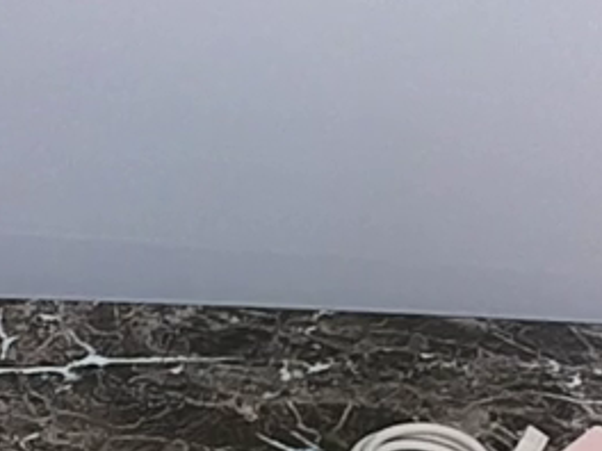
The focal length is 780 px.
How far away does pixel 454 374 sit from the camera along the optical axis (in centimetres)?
58.7

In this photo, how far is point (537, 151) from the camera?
670 millimetres

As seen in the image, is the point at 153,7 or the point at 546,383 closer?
the point at 153,7

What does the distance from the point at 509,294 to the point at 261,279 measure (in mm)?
241

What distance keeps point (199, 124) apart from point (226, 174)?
1.86 inches

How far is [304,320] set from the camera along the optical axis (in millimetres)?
632

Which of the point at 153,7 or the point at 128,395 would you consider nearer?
the point at 128,395

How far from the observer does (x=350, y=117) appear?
0.622 m

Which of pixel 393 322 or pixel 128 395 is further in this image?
pixel 393 322

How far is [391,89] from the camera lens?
0.620 m

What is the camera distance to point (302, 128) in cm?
61.8

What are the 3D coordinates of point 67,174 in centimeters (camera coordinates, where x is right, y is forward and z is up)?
(-18.0, 59.0, 4.3)

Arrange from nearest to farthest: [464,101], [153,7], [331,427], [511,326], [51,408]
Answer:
[51,408] → [331,427] → [153,7] → [464,101] → [511,326]

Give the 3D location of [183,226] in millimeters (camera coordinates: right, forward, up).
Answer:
(-94, 628, 0)

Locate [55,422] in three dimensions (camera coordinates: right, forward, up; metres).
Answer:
(-0.153, 0.457, -0.118)

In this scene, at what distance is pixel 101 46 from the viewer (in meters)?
0.558

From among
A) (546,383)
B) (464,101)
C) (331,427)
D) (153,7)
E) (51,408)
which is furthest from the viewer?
(464,101)

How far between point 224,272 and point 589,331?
1.142 feet

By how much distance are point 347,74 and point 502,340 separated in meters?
0.262

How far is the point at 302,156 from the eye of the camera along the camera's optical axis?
2.058 ft

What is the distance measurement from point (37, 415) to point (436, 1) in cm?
42.1

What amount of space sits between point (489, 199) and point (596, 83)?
14.4cm

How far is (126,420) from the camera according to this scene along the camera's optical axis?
1.546 feet
